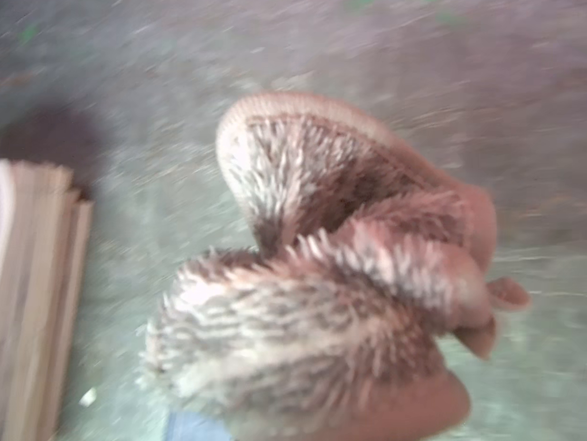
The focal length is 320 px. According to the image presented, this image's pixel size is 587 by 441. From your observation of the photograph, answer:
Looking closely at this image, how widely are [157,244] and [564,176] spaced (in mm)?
285

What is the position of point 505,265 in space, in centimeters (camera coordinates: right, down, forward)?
(13.1, 2.6, 18.8)

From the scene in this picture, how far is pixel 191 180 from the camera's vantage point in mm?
256

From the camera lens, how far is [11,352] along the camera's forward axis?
218 millimetres

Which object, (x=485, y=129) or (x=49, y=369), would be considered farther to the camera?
(x=49, y=369)

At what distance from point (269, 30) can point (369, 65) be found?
3.41 inches

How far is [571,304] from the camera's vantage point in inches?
6.94

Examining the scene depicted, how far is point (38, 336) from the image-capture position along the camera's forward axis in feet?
0.756

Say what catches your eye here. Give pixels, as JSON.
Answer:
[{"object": "fuzzy grey cloth", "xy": [317, 280]}]

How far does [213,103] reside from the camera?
0.256 metres

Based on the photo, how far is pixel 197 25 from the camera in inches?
10.53

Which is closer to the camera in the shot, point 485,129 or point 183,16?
point 485,129

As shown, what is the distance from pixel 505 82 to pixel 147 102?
275 millimetres

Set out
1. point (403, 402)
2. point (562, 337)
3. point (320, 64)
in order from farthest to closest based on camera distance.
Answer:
point (320, 64)
point (562, 337)
point (403, 402)

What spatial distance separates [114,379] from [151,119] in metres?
0.187

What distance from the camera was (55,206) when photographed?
23.8 cm

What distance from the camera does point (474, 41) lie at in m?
0.201

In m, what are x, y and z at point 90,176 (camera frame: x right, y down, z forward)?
(-0.169, -0.036, 0.284)
